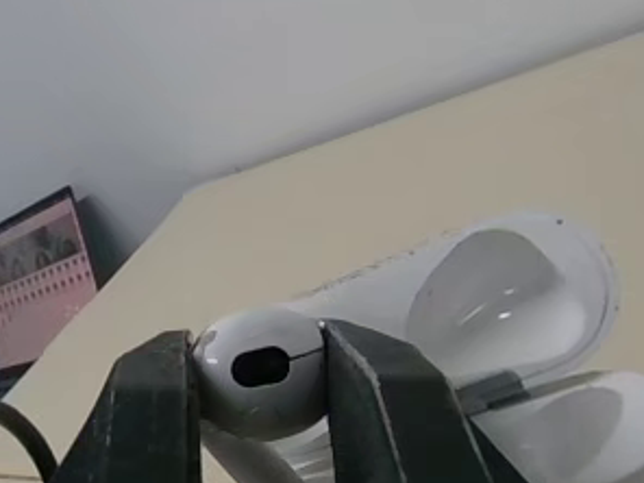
measured depth of pixel <1, 11>:
87.7 centimeters
3D distance between pixel <497, 410> and the white earbud near <259, 366>:
3.1 centimeters
viewer distance to the white earbud near <259, 366>:
9.6 centimeters
pixel <577, 312> depth estimate:
10.9 centimeters
